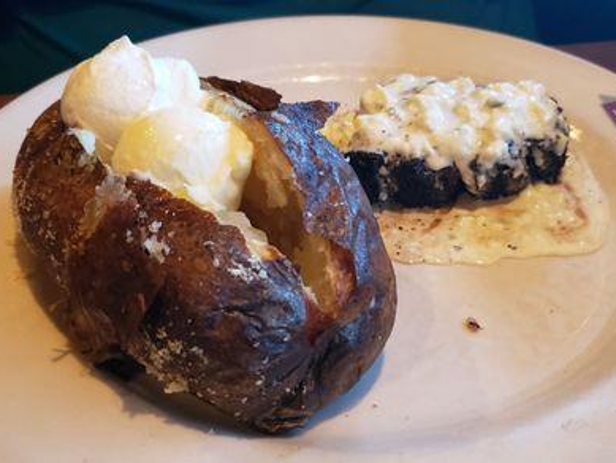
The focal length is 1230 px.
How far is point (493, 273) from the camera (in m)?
0.439
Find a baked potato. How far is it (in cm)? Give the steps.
Location: (216, 268)
Edge pixels: (13, 195), (390, 322)
Size in the image = sqrt((390 - 13)^2 + (322 - 195)^2) = 398 px
Physical size: about 11.2 cm
Depth = focal length * physical size / size in the image = 1230 * 11.2 / 398 = 34.6 cm
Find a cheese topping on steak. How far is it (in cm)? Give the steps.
Location: (447, 122)
Edge pixels: (323, 129), (564, 119)
Size in the image = sqrt((564 - 323)^2 + (129 - 119)^2) = 241 px
Physical size: about 9.1 cm
Depth = focal length * physical size / size in the image = 1230 * 9.1 / 241 = 46.4 cm
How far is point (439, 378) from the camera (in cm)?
39.4
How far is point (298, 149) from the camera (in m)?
0.363
